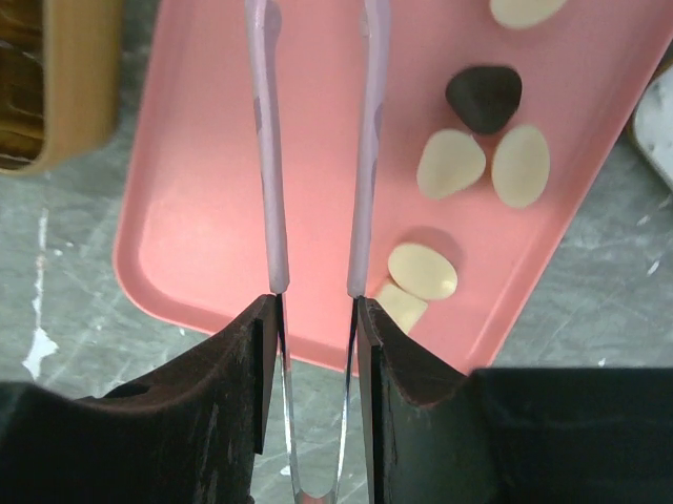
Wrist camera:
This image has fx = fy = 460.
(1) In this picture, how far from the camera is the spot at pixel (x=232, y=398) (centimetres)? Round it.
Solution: 8 cm
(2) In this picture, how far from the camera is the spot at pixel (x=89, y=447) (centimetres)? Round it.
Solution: 4 cm
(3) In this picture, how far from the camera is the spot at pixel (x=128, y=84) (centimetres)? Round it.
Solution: 22 cm
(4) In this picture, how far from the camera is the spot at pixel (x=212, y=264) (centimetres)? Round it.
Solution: 26 cm
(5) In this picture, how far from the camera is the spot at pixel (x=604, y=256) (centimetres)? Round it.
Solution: 26 cm
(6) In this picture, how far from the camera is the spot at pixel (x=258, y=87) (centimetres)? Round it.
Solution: 13 cm
